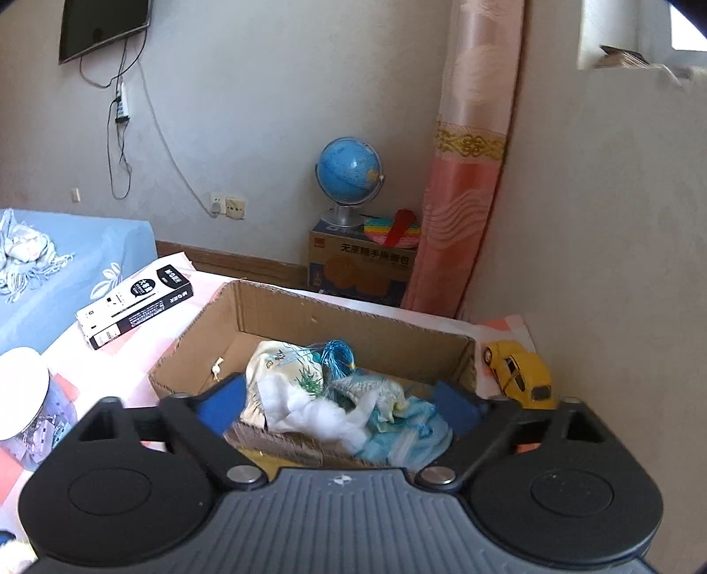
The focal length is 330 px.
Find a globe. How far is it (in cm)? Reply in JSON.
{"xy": [349, 170], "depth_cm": 90.1}
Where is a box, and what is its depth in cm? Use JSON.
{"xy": [349, 266], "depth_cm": 102.0}
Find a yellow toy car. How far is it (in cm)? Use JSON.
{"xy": [521, 373], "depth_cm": 28.0}
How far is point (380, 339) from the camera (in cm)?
29.0
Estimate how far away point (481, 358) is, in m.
0.346
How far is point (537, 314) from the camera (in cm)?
38.3
